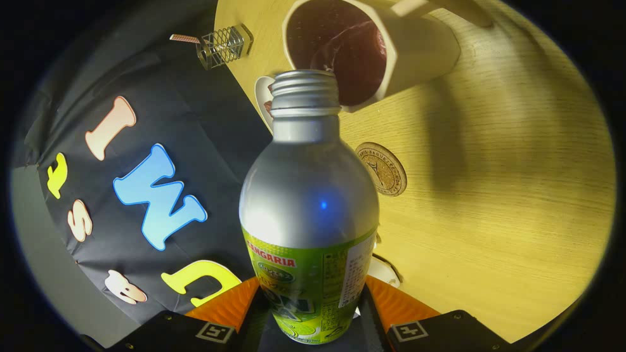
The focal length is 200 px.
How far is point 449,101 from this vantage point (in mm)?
139

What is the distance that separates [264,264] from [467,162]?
0.656 feet

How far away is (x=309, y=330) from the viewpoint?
0.096 metres

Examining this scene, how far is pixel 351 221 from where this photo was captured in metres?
0.074

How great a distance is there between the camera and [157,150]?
54.0cm

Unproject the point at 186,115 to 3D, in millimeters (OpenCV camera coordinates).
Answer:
(-432, -247, 577)

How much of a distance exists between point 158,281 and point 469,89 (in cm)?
98.3

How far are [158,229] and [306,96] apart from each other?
740 mm

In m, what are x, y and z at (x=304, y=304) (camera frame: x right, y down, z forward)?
(-0.004, 0.074, 0.084)

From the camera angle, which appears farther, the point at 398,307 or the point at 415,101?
the point at 415,101

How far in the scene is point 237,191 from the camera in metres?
0.639

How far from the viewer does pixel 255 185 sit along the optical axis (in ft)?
0.256

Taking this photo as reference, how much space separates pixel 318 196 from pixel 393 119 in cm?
18.4

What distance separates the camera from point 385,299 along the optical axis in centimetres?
9.2

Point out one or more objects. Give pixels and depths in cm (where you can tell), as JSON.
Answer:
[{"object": "bottle", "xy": [309, 212], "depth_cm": 7.0}, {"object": "coaster", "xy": [382, 169], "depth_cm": 27.3}, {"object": "worktop", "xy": [505, 212]}, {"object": "dark juice", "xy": [346, 54]}, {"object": "cup", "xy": [410, 47]}]

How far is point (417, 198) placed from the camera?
24.9 centimetres

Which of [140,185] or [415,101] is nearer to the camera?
[415,101]

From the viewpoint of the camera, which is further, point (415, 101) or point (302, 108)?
point (415, 101)
